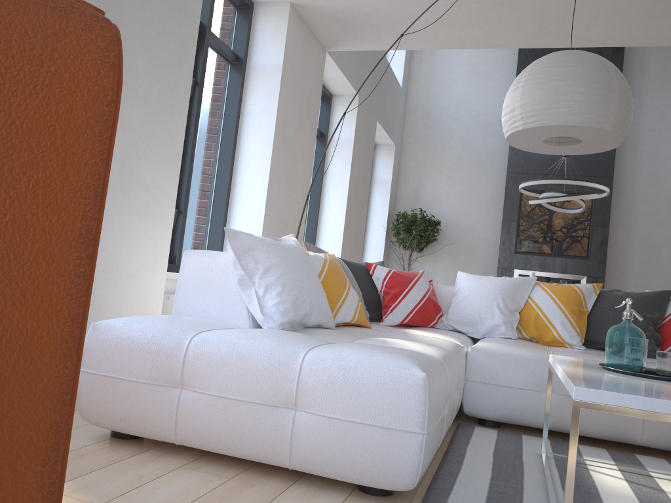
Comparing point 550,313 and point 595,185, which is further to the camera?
point 595,185

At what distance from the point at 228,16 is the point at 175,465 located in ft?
13.3

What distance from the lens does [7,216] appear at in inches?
12.9

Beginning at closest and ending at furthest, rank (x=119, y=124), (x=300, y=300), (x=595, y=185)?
(x=300, y=300)
(x=119, y=124)
(x=595, y=185)

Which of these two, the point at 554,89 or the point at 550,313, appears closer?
the point at 554,89

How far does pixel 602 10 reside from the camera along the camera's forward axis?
178 inches

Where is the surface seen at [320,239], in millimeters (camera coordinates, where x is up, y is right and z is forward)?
(149, -189, 7121)

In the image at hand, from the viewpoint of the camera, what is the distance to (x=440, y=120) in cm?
961

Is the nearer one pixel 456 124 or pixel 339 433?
pixel 339 433

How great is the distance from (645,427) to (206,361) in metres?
2.08

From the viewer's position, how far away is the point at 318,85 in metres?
5.77

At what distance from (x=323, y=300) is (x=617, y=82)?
164 centimetres

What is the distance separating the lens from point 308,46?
17.8 feet

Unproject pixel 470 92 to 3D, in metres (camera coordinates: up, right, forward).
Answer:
(2.60, 2.21, 9.51)

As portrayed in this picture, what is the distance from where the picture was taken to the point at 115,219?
3.08 m

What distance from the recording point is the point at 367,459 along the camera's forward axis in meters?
1.73

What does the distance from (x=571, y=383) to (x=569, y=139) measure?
6.36 ft

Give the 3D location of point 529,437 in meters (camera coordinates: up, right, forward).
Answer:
(-0.90, 0.94, 2.82)

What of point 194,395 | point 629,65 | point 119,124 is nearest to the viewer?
point 194,395

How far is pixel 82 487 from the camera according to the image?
1.60 meters

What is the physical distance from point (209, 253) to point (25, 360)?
2236 mm

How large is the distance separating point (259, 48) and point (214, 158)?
1.04 meters

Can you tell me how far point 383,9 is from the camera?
4.90 meters
